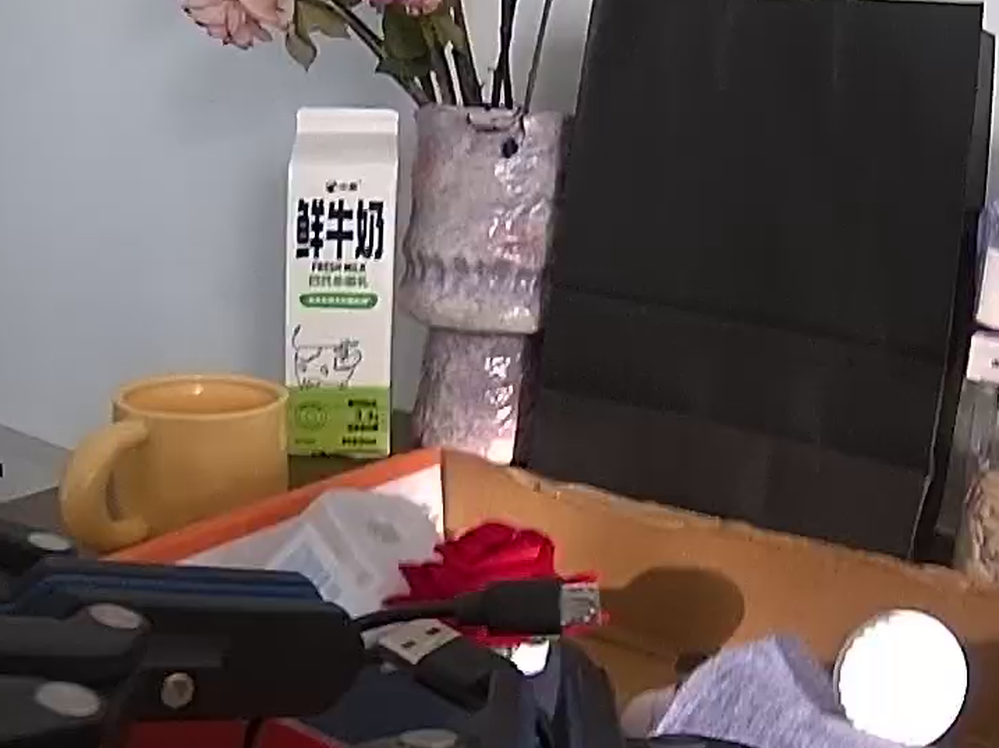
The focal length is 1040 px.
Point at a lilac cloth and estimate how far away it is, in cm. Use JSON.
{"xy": [764, 692], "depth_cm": 28.6}
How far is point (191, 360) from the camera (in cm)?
98.3
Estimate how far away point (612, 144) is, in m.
0.619
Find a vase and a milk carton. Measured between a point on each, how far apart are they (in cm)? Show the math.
Vase: pixel (485, 170), depth ≈ 64.8 cm
Milk carton: pixel (346, 151), depth ≈ 65.3 cm
Gap across the image ≈ 9.4 cm
Depth gap = 65.3 - 64.8 = 0.5 cm
Distance = √(gap across the image² + depth gap²) = √(9.4² + 0.5²) = 9.4 cm
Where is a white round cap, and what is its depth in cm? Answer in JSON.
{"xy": [903, 666], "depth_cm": 28.8}
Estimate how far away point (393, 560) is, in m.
0.332
